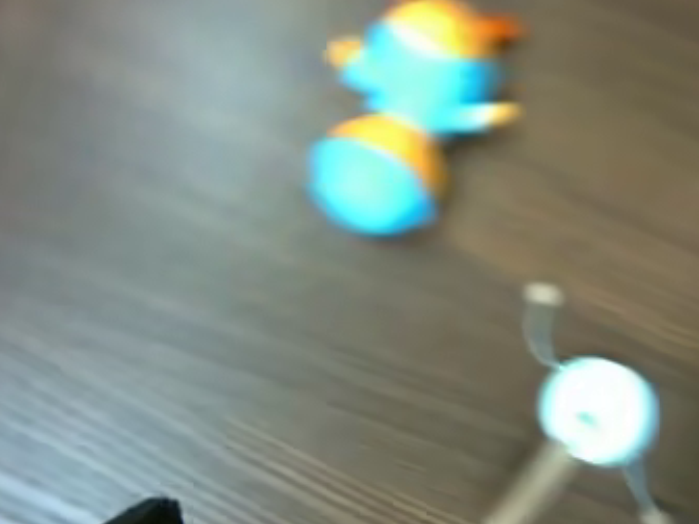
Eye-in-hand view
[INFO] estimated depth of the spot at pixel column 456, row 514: 0.327 metres.
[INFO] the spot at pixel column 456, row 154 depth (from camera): 0.323 metres.
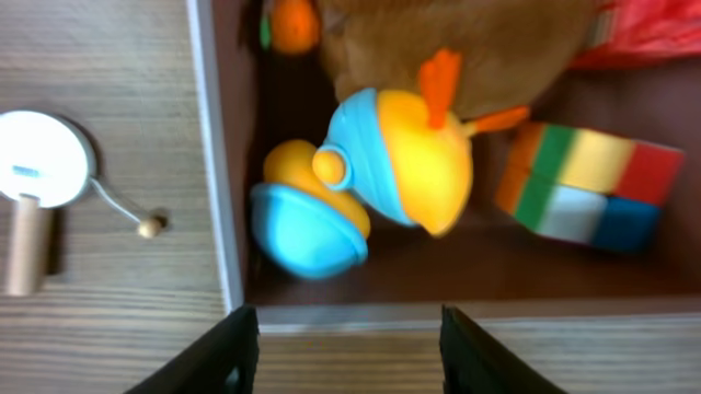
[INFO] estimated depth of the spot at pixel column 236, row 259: 0.125 metres.
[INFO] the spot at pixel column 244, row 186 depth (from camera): 0.138 metres.
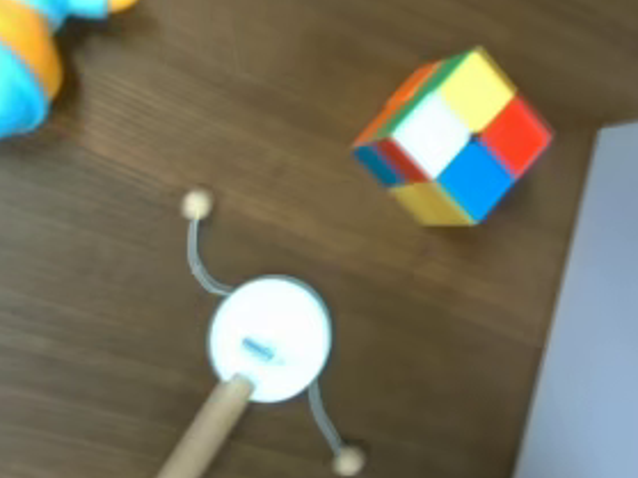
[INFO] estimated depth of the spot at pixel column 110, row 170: 0.296 metres.
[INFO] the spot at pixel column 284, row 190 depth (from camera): 0.317 metres.
